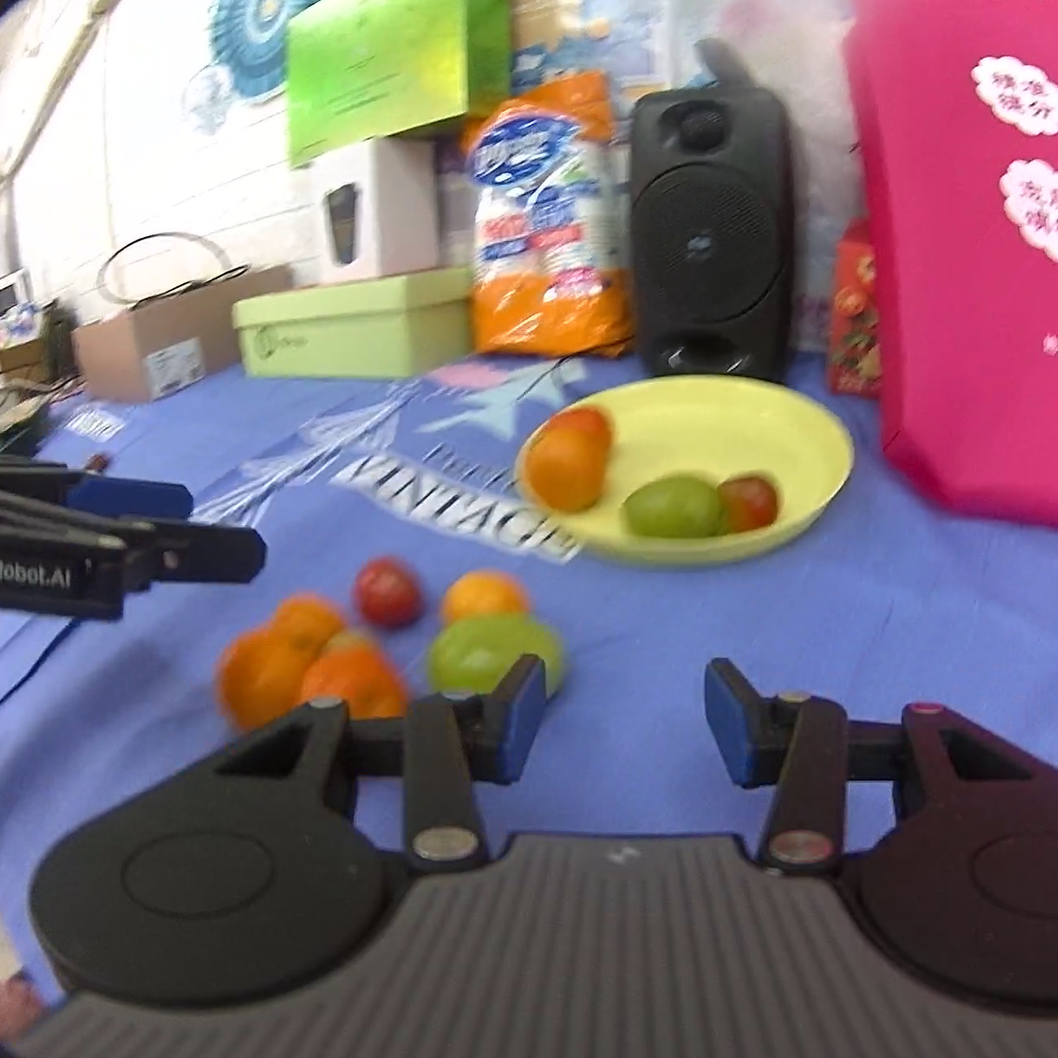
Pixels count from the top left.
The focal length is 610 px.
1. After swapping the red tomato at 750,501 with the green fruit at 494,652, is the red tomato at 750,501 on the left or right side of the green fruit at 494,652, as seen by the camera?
Left.
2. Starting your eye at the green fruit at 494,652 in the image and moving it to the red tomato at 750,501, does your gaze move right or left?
Right.
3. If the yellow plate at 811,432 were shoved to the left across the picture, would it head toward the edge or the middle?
The middle.
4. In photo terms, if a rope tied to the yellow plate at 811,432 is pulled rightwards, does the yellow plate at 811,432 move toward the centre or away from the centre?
Away from the centre.
